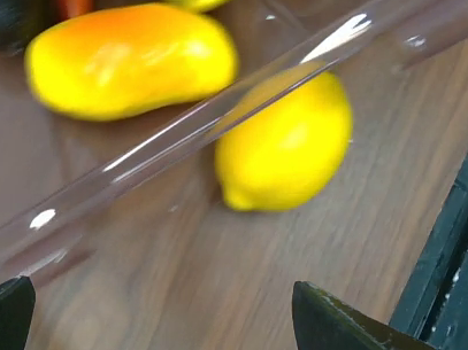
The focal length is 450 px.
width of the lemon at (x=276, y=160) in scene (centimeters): 5.4
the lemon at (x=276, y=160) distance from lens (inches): 9.1
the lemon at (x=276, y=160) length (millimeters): 83
